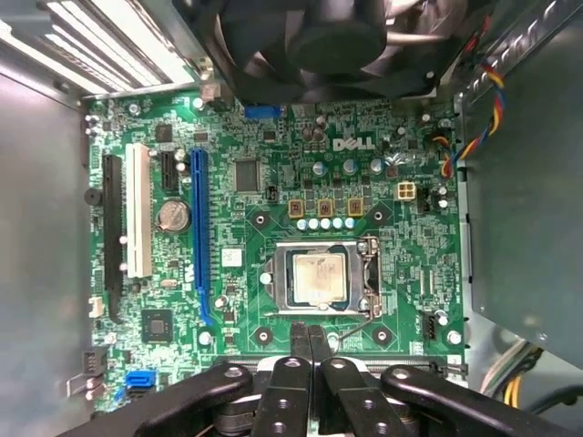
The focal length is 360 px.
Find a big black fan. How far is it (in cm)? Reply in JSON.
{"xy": [319, 45], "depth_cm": 12.8}
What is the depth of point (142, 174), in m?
0.234
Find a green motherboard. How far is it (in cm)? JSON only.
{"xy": [273, 137], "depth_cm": 23.6}
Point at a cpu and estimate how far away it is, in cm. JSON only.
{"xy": [319, 279], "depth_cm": 22.6}
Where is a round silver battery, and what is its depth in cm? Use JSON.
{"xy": [173, 215], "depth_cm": 23.7}
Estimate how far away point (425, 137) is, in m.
0.227
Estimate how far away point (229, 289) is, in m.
0.236
